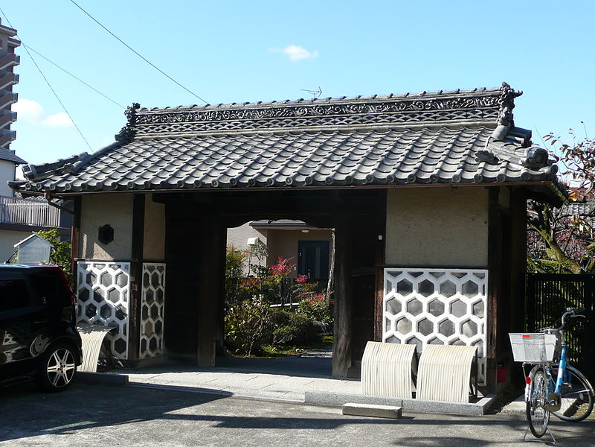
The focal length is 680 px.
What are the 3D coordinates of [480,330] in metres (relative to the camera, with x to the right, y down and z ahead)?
(2.46, 1.44, 9.15)

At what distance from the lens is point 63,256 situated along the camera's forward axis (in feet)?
42.2

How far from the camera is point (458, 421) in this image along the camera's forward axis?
788 cm

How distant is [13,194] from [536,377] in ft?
126

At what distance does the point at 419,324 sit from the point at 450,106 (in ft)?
12.7

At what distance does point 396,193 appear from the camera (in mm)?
9852

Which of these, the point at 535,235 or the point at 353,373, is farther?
the point at 535,235

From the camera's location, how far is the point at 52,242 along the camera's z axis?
535 inches

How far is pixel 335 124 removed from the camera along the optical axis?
11852mm

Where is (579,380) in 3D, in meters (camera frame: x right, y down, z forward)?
(3.38, 1.88, 8.13)

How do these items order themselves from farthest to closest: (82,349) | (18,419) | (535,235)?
1. (535,235)
2. (82,349)
3. (18,419)

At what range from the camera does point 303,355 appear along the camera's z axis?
1509cm

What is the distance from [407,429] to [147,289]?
562 centimetres

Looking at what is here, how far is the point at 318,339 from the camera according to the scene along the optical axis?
18.1 m

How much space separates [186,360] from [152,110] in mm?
4813

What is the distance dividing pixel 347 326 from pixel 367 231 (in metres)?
1.54

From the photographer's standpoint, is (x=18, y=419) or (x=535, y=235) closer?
(x=18, y=419)

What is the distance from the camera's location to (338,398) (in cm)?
880

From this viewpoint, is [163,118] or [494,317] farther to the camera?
[163,118]

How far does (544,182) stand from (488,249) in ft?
4.63

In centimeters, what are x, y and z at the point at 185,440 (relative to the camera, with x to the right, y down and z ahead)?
(-113, 218, 682)

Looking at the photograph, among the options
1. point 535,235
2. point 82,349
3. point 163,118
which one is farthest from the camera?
point 535,235

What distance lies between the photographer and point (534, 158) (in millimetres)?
8133
